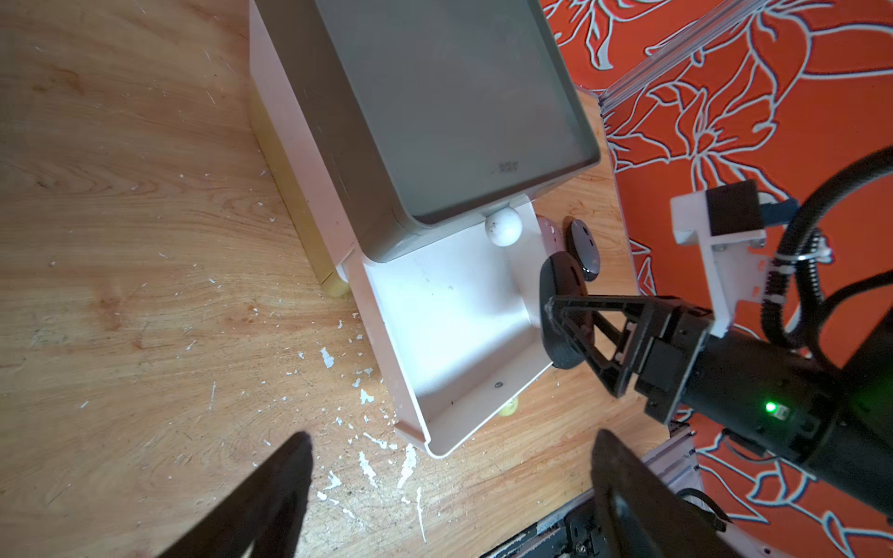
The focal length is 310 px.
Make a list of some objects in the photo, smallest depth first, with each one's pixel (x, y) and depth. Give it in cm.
gray storage box: [426, 119]; 17.6 cm
white ball: [503, 227]; 23.1 cm

